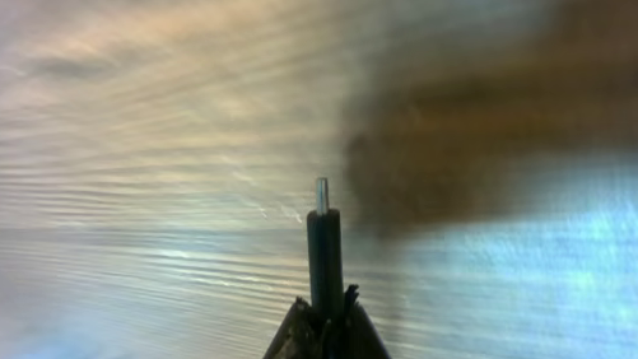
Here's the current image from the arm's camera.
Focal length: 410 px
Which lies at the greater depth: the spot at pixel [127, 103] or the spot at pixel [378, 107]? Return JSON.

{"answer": "spot at pixel [127, 103]"}

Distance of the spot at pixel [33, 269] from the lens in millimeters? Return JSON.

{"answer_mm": 210}

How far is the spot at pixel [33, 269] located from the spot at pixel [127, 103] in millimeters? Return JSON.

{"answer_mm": 140}

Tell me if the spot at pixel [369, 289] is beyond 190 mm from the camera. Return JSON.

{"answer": false}

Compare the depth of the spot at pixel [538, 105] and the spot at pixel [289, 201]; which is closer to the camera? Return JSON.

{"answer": "spot at pixel [538, 105]"}

